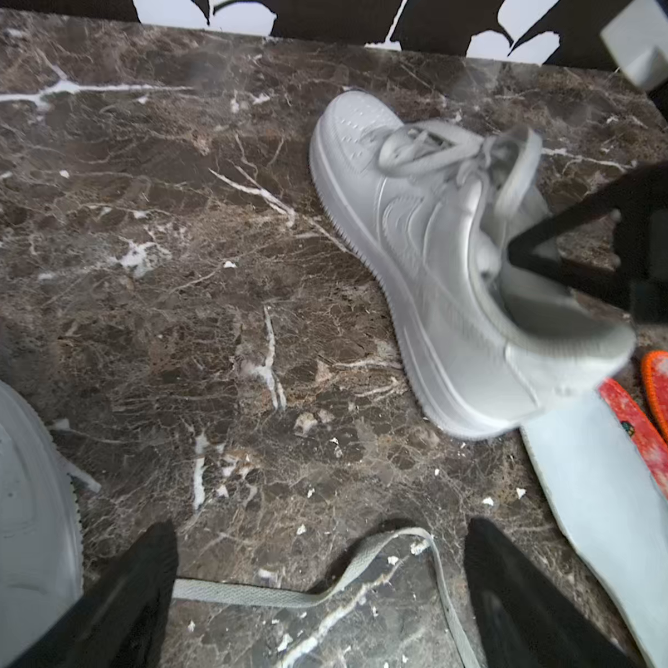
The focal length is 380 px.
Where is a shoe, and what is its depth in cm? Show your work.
Position in the image: (430, 196)
Edges: (409, 124), (546, 409)
Size in the image = √((546 - 409)² + (409 - 124)²) = 316 px
Actual size ≈ 19.0 cm
Depth = focal length · actual size / size in the image = 380 · 19.0 / 316 = 22.8 cm
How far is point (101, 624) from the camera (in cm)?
6.5
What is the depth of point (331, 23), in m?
0.414
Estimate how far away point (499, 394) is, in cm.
21.1
